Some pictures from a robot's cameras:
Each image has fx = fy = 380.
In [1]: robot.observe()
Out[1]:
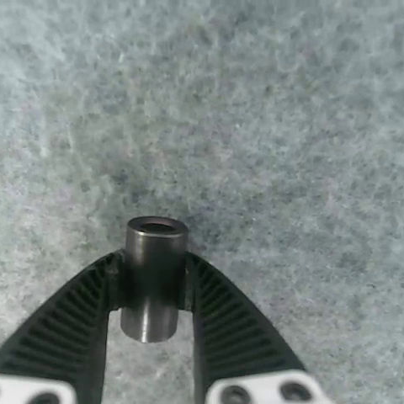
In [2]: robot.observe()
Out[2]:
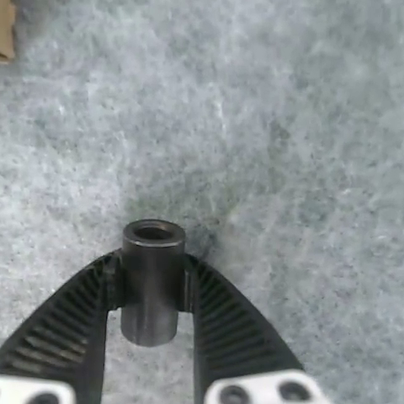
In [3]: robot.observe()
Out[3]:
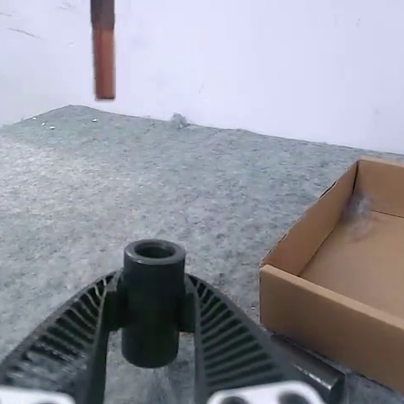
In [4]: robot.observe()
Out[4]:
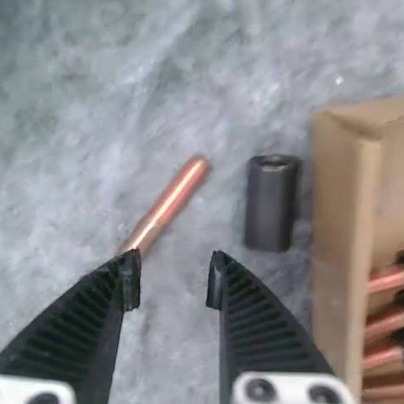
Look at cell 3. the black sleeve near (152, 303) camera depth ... 111 mm
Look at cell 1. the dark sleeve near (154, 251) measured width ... 18 mm
